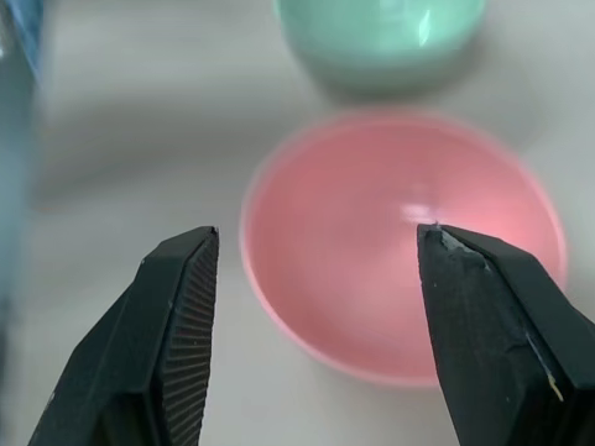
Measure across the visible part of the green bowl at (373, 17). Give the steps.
Real size ≈ 13.2 cm
Opposite edges: (277, 17), (481, 17)
Size in pixels = 481 − 277 = 204 px
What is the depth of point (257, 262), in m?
0.22
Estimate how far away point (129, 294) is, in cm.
7.0
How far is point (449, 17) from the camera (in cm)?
34.9
